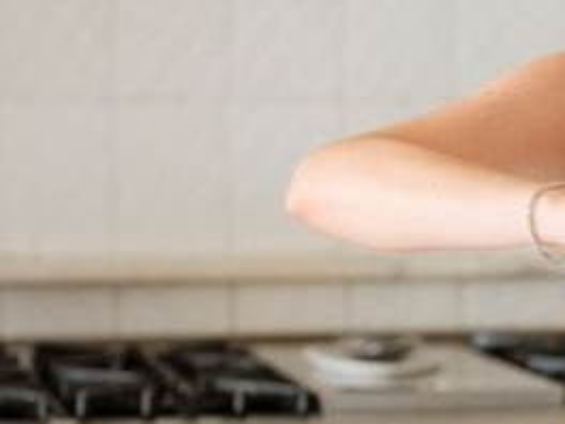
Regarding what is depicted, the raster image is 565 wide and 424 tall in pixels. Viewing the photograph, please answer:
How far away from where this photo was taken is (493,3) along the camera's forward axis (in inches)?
118

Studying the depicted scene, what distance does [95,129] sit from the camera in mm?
2966

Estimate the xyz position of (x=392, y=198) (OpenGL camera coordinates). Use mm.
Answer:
(71, 9, -1335)

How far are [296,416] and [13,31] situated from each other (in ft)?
2.67

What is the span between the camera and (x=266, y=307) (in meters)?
2.97

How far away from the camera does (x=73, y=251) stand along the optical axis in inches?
117

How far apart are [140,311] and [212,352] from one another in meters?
0.19

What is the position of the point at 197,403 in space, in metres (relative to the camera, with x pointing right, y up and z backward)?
(-0.10, -0.22, -2.43)

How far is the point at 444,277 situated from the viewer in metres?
2.97

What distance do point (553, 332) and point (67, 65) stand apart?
31.2 inches

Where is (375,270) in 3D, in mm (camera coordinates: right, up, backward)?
(133, -85, -2943)

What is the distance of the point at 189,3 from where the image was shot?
296 centimetres

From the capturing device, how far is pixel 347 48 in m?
2.98

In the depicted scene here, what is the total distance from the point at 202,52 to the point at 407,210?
1.67 metres

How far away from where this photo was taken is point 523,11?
9.81 feet

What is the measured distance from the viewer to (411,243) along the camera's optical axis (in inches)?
52.6

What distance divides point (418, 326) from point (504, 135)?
147 centimetres

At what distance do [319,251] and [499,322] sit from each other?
284mm
